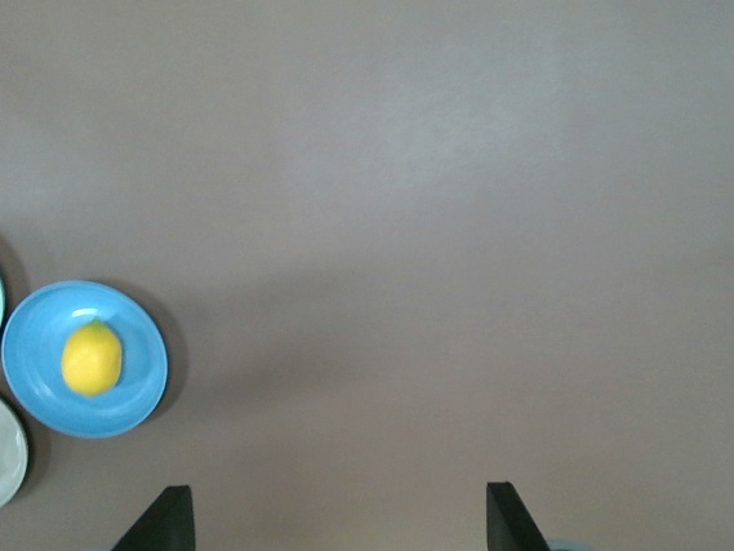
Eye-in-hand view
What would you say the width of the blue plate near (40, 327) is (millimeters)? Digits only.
199
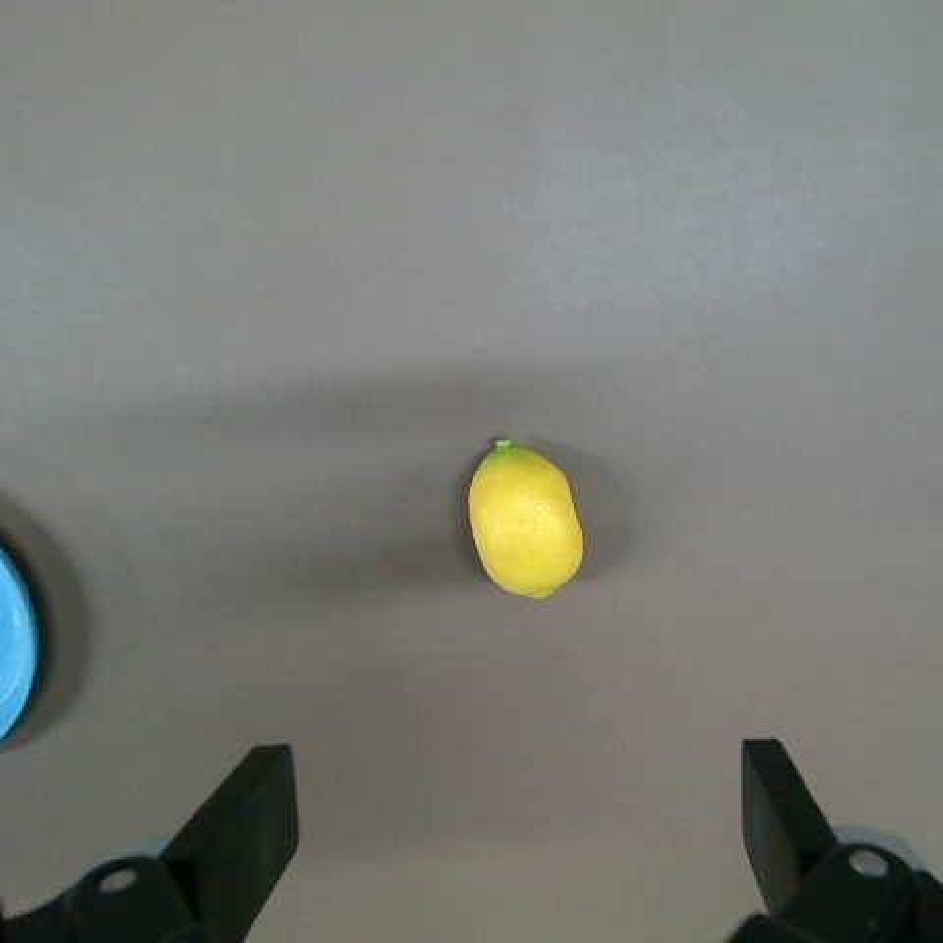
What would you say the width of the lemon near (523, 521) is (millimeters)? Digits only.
58
